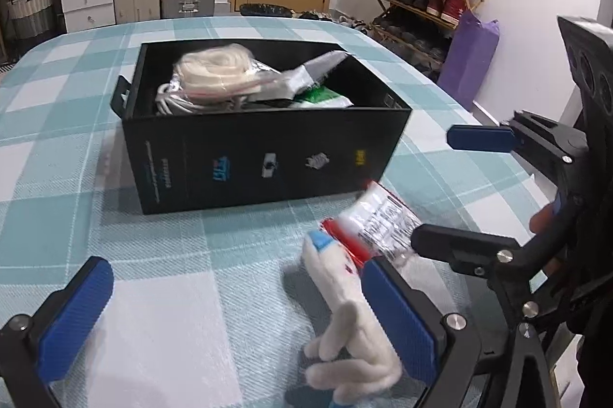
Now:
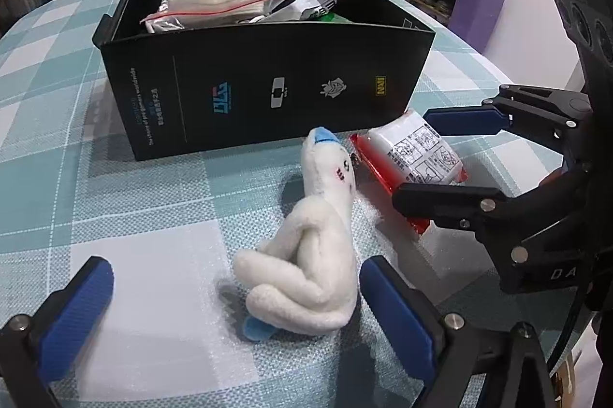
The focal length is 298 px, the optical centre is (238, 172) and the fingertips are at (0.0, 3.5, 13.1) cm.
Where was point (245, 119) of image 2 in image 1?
[240, 186]
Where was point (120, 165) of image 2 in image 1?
[129, 217]
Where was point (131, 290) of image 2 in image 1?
[138, 324]
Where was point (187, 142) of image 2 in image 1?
[189, 202]
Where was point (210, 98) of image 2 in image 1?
[211, 168]
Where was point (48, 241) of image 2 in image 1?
[63, 278]
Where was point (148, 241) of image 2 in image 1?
[154, 285]
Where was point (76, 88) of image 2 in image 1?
[87, 137]
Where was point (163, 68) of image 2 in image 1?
[174, 143]
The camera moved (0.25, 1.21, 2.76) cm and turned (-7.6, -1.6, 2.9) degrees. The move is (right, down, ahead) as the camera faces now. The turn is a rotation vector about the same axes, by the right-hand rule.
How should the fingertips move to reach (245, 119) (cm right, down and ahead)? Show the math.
Same point in image 1: (240, 186)
Lens distortion: small
Corrected for the turn = (240, 186) rotated by (7.6, 1.6, -2.9) degrees = (248, 146)
Disparity in y = 146 - 119 = 27 px
Pixels from centre = 146 - 172 = -26 px
Depth = (focal length × move down - pixels from centre × move ahead) / disparity = (298 × 1.21 - (-26) × 2.76) / 27 = (360.58 - (-71.76)) / 27 = 432.34 / 27 = 16.0 cm
Right of the camera = (x - centre x) × depth / focal length = (245 - 238) × 16.0 / 298 = 0.4 cm
Down from the camera = (y - centre y) × depth / focal length = (119 - 172) × 16.0 / 298 = -2.8 cm
From the fingertips = (right, down, depth) - fingertips = (0.4, -2.8, 16.0) - (0.0, 3.5, 13.1) = (0.4, -6.3, 2.9) cm
Is that point where the fingertips would close? no
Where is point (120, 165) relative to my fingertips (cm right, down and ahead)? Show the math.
Same point in image 1: (129, 217)
Lens distortion: small
Corrected for the turn = (129, 217) rotated by (7.6, 1.6, -2.9) degrees = (141, 182)
Disparity in x = 141 - 120 = 21 px
Pixels from centre = 141 - 238 = -97 px
Depth = (focal length × move right - pixels from centre × move ahead) / disparity = (298 × 0.25 - (-97) × 2.76) / 21 = (74.5 - (-267.72)) / 21 = 342.22 / 21 = 16.3 cm
Right of the camera ≈ -6.8 cm
Down from the camera ≈ -0.4 cm
From the fingertips = (right, down, depth) - fingertips = (-6.8, -0.4, 16.3) - (0.0, 3.5, 13.1) = (-6.8, -3.9, 3.2) cm
Is that point where the fingertips would close? no
